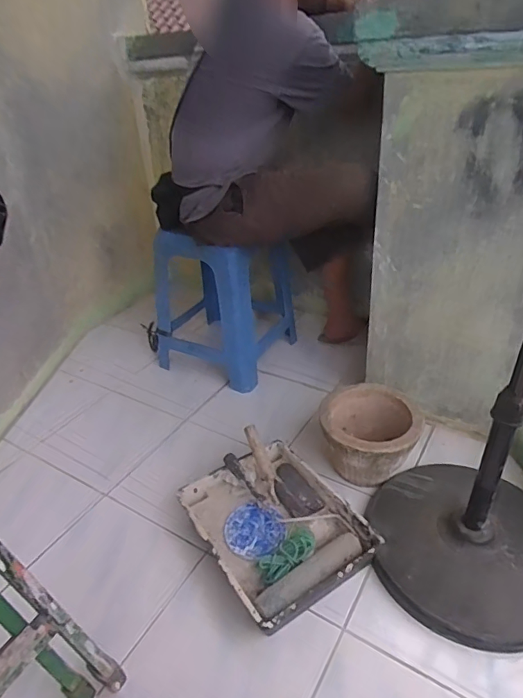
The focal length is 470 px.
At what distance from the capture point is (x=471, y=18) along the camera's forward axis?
29.73 inches

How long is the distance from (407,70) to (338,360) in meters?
0.825

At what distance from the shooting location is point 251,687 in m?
0.747

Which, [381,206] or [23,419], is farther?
[23,419]

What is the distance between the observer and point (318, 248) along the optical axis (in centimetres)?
131.0

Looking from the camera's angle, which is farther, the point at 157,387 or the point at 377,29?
the point at 157,387

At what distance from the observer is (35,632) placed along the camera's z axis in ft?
2.011

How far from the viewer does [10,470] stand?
43.25 inches

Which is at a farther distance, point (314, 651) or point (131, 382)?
point (131, 382)

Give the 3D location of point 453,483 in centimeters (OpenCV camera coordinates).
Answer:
(41.0, 28.9, 100.3)

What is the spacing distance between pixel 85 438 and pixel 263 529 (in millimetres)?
542

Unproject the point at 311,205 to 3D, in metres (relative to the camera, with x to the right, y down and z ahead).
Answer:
(0.125, -0.364, 1.186)

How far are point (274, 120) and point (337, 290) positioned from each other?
0.532 meters

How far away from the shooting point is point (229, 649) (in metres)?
0.792

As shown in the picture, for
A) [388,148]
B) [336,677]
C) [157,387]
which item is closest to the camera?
[336,677]

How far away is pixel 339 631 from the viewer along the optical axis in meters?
0.800

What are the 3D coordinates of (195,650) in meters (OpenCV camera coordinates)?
(-0.112, 0.509, 0.793)

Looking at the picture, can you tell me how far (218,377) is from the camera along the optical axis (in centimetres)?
139.5

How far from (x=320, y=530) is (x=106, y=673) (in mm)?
440

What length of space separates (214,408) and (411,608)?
26.60 inches

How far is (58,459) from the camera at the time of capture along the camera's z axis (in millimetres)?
1144

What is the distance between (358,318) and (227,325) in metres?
0.453

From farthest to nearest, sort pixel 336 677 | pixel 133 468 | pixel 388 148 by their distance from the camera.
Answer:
pixel 133 468 → pixel 388 148 → pixel 336 677
